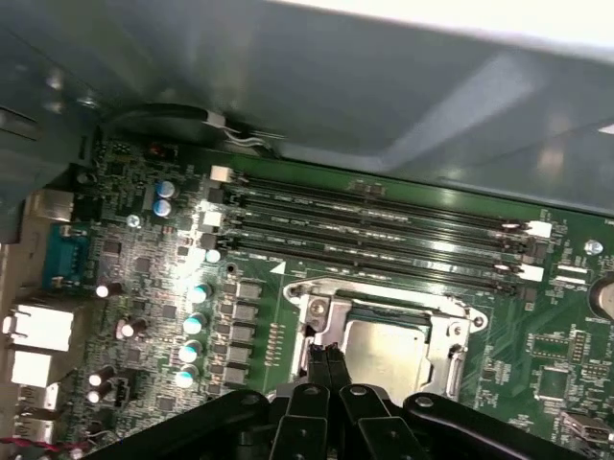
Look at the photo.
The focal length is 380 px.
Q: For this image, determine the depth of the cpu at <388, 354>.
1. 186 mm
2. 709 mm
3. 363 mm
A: 1
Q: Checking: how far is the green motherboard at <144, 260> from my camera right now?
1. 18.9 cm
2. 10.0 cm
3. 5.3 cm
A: 1
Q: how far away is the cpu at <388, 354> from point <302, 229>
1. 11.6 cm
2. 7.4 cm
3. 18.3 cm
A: 2
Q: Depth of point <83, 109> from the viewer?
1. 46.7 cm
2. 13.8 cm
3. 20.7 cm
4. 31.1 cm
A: 2
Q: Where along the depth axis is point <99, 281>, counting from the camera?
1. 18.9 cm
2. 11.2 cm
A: 1
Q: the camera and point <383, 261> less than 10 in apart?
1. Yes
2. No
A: 1
